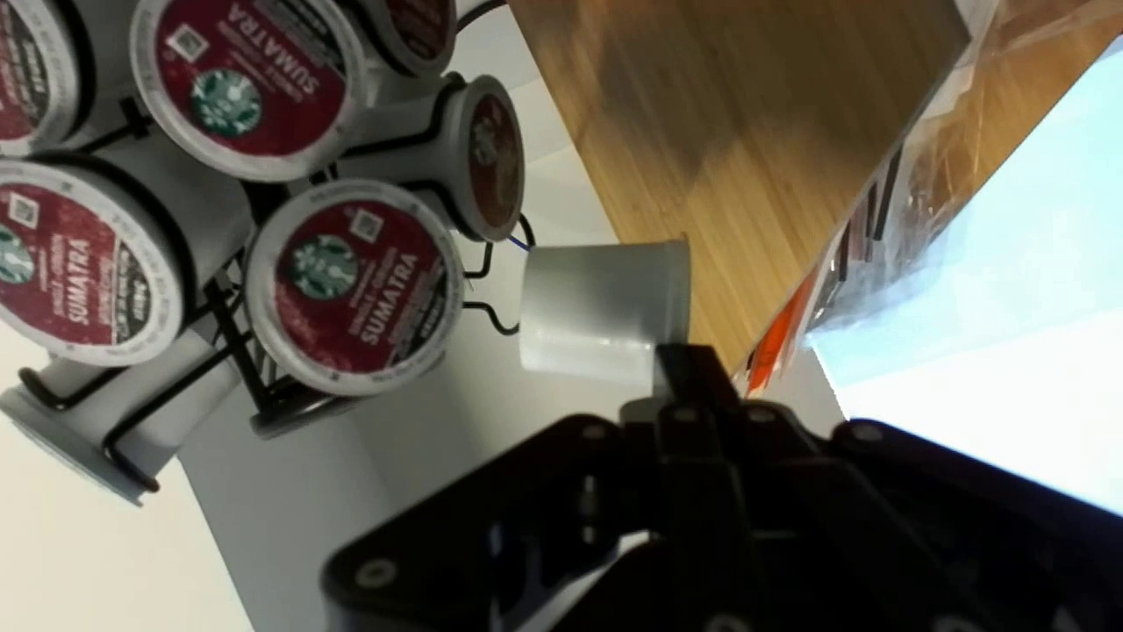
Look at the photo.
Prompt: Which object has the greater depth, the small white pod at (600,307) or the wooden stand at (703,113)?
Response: My answer is the wooden stand.

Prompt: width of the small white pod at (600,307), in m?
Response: I'd say 0.047m.

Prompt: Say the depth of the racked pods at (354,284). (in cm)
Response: 15.1cm, roughly.

